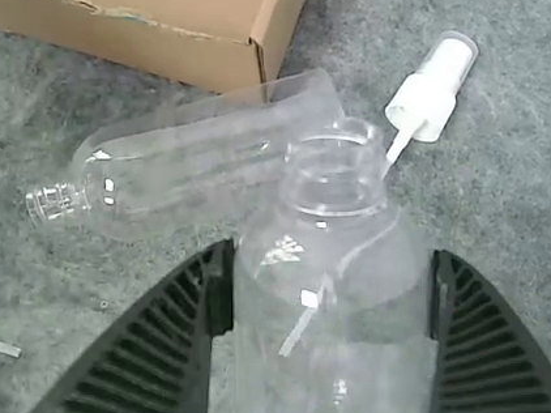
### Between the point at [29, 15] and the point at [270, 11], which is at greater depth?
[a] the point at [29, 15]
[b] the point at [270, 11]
[a] the point at [29, 15]

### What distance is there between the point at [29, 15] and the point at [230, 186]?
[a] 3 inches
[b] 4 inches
[b] 4 inches

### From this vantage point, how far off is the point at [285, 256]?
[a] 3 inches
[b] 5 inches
[b] 5 inches

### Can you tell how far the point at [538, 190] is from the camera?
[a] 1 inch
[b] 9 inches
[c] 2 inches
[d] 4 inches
[b] 9 inches

